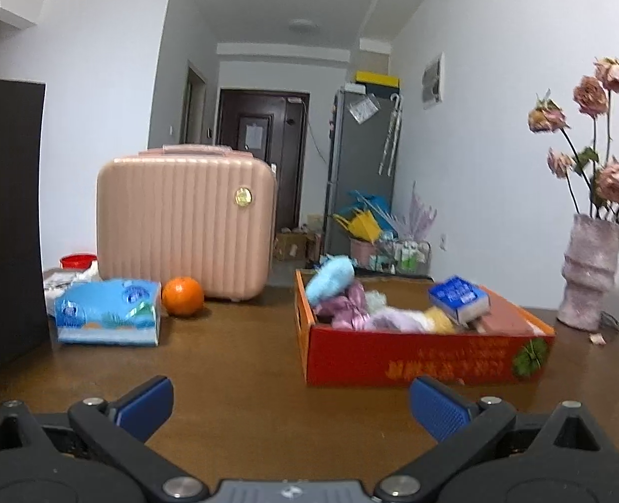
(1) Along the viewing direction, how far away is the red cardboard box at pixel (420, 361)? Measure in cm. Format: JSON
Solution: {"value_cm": 38.2}
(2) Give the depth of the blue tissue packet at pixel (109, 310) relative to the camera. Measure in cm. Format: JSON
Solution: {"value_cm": 40.1}
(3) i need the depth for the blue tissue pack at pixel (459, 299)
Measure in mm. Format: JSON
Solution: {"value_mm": 451}
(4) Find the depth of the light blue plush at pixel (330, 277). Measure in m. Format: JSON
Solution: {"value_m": 0.484}
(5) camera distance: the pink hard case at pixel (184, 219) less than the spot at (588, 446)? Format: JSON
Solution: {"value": false}
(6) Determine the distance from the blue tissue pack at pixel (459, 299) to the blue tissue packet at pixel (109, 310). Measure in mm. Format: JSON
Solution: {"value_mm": 439}
